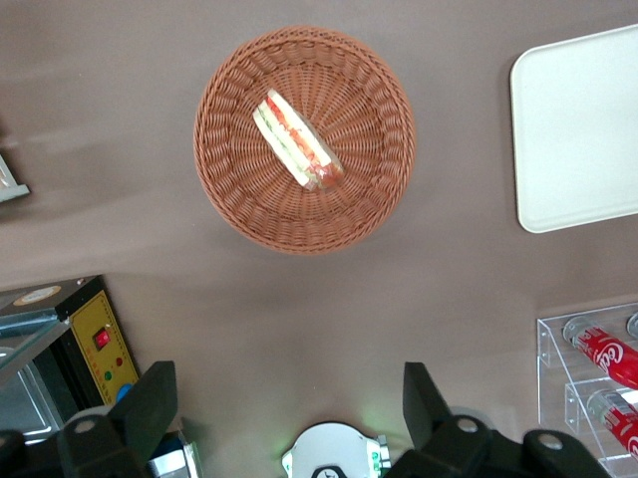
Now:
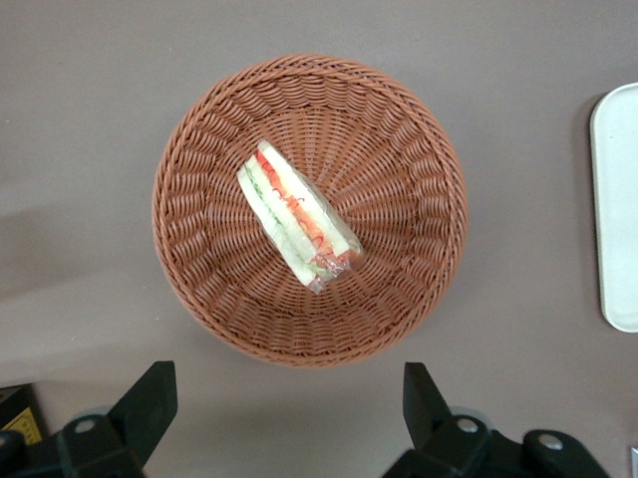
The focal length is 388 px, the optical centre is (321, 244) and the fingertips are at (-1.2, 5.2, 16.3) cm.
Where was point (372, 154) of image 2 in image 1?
[350, 100]
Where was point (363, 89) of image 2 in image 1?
[342, 51]
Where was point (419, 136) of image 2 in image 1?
[382, 86]
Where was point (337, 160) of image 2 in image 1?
[324, 104]
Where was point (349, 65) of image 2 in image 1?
[332, 33]
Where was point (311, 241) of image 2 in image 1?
[306, 157]
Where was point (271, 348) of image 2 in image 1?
[278, 240]
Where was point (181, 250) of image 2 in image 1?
[214, 170]
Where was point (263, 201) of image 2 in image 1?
[273, 132]
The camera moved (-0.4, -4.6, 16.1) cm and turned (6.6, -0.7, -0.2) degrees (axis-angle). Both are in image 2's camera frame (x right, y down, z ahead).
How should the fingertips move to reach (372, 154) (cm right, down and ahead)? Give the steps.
Match in image 1: (350, 100)
Lens distortion: small
With the camera's turn undone = (350, 100) rotated by (-6.6, 0.7, 0.2) degrees = (354, 149)
Disparity in x = 354 - 372 = -18 px
Pixels from centre = 354 - 321 = 33 px
Depth = (focal length * move right - pixels from centre * move ahead) / disparity = (388 * (-0.4) - 33 * 16.1) / (-18) = (-155.2 - 531.3) / (-18) = -686.5 / (-18) = 38.1 cm
Right of the camera = (x - centre x) * depth / focal length = (372 - 321) * 38.1 / 388 = 5.0 cm
Down from the camera = (y - centre y) * depth / focal length = (154 - 244) * 38.1 / 388 = -8.8 cm
Offset = (right, down, depth) - fingertips = (5.0, -8.8, 38.1) - (-1.2, 5.2, 16.3) = (6.2, -14.0, 21.8) cm
Between the fingers? no
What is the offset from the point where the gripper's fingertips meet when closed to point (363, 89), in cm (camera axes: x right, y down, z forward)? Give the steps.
Match in image 1: (342, 51)
Lens distortion: small
With the camera's turn undone = (342, 51) rotated by (-6.6, 0.7, 0.2) degrees = (346, 104)
Disparity in x = 346 - 363 = -17 px
Pixels from centre = 346 - 321 = 25 px
Depth = (focal length * move right - pixels from centre * move ahead) / disparity = (388 * (-0.4) - 25 * 16.1) / (-17) = (-155.2 - 402.5) / (-17) = -557.7 / (-17) = 32.8 cm
Right of the camera = (x - centre x) * depth / focal length = (363 - 321) * 32.8 / 388 = 3.6 cm
Down from the camera = (y - centre y) * depth / focal length = (89 - 244) * 32.8 / 388 = -13.1 cm
Offset = (right, down, depth) - fingertips = (3.6, -13.1, 32.8) - (-1.2, 5.2, 16.3) = (4.8, -18.3, 16.5) cm
Between the fingers? no
